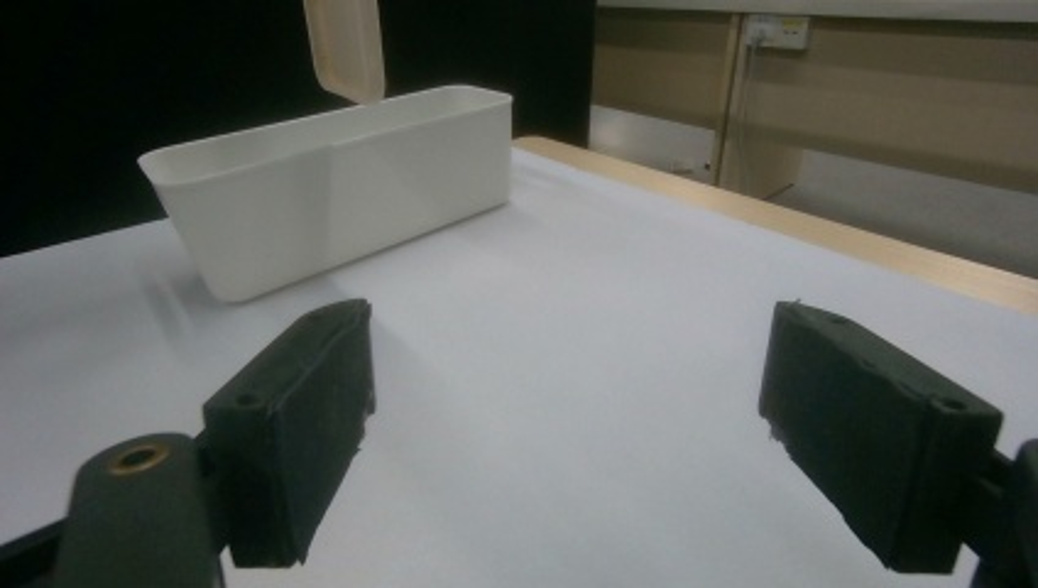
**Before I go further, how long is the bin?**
262 millimeters.

